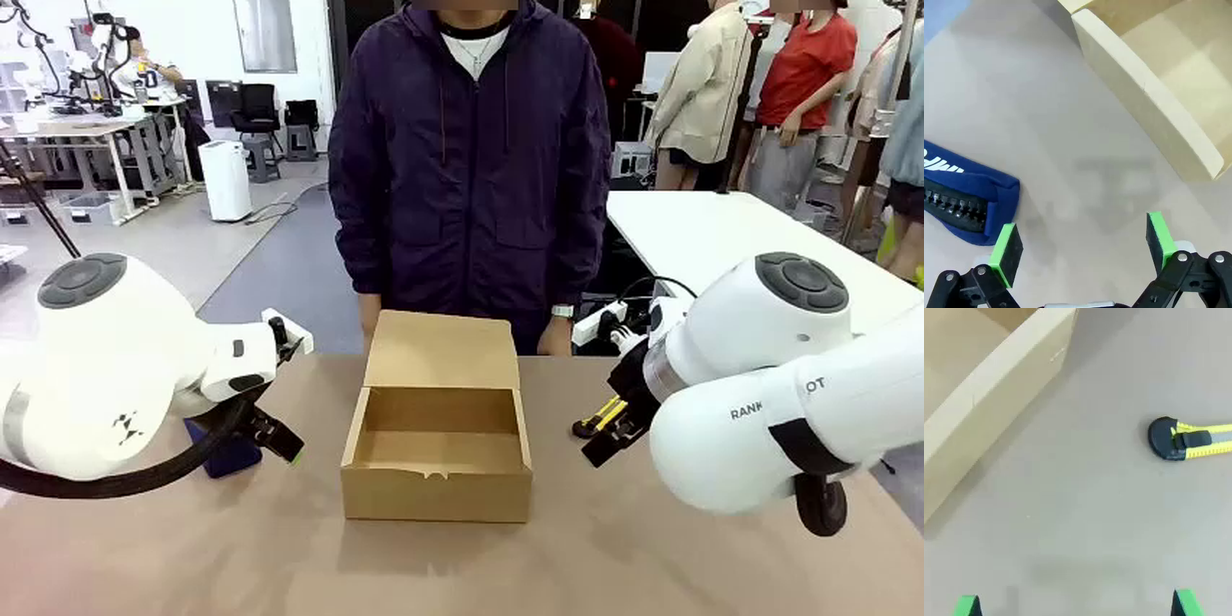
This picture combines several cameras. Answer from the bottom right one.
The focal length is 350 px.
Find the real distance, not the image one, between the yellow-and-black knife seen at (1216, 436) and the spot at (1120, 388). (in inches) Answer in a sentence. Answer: Measured in 3D, the distance from the yellow-and-black knife seen at (1216, 436) to the spot at (1120, 388) is 3.7 in.
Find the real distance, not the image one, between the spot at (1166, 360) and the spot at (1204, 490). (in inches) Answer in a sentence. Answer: Measured in 3D, the distance from the spot at (1166, 360) to the spot at (1204, 490) is 5.0 in.
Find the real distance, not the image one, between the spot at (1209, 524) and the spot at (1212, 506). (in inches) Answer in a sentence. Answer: Measured in 3D, the distance from the spot at (1209, 524) to the spot at (1212, 506) is 0.7 in.
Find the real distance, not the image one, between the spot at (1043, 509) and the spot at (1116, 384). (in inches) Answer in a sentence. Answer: Measured in 3D, the distance from the spot at (1043, 509) to the spot at (1116, 384) is 4.9 in.
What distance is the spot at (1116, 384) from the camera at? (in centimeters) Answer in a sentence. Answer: The spot at (1116, 384) appears at a camera distance of 30.1 cm.
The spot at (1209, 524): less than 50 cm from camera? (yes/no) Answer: Yes.
